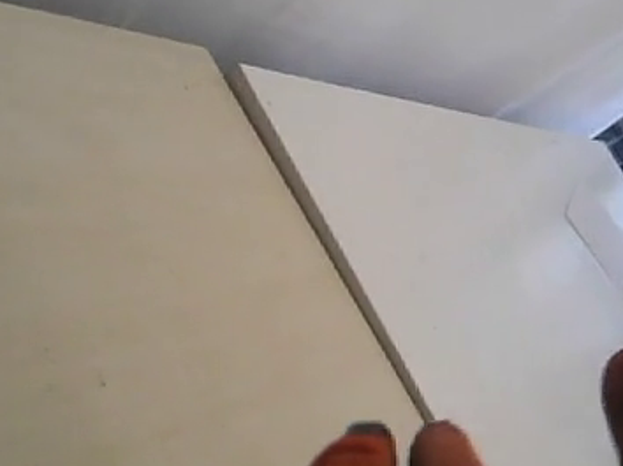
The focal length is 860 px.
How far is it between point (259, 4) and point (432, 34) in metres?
0.341

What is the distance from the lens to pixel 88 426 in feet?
1.726

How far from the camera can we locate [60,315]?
1.847 feet

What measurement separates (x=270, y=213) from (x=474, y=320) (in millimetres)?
320

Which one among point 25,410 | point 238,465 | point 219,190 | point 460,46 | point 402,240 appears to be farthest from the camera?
point 460,46

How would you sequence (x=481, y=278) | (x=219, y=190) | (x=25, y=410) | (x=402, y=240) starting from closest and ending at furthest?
(x=25, y=410) < (x=219, y=190) < (x=402, y=240) < (x=481, y=278)

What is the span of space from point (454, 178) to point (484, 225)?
0.271ft

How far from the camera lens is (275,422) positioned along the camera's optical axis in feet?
2.130

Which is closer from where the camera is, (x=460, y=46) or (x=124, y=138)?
(x=124, y=138)

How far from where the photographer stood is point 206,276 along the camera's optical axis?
696 mm

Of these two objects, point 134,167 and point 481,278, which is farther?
point 481,278

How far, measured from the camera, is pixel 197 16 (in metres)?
1.000

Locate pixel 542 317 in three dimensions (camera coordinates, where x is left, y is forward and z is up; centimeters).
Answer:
(-32.8, 120.3, -12.0)

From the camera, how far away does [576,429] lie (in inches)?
41.39

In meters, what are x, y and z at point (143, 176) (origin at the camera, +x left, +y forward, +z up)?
(0.133, 0.713, 0.045)

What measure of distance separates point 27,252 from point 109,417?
12.0 centimetres

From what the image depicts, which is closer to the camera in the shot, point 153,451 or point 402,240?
point 153,451

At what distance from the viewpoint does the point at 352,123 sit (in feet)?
3.526

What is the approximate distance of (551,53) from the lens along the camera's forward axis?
1.537m

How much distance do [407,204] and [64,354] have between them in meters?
0.587

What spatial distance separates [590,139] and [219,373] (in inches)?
71.59

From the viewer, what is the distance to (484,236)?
120.8cm

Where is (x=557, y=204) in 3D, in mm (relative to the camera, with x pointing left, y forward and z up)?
(-468, 1619, 54)
